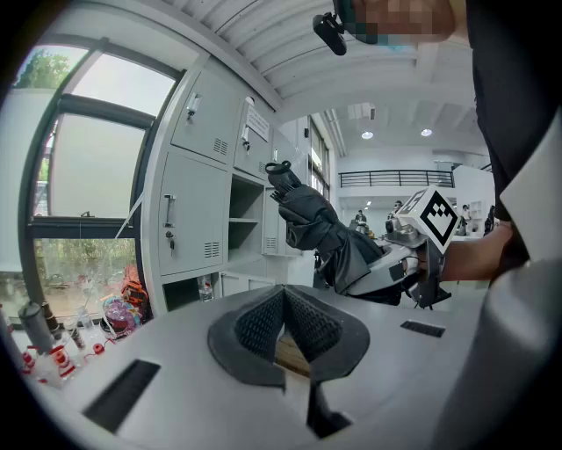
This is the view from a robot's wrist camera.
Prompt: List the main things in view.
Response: There are grey lockers, a large window, several bottles, a black-gloved device with a patterned cube marker, and part of a person.

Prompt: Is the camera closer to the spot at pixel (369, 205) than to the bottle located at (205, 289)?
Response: Nope

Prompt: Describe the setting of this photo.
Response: It is a bright indoor room with a white ceiling, a large window and an upper level with a railing.

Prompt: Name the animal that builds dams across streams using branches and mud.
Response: The beaver

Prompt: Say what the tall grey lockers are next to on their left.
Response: A large dark-framed window

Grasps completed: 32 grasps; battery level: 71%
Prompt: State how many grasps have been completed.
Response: 32 grasps have been completed.

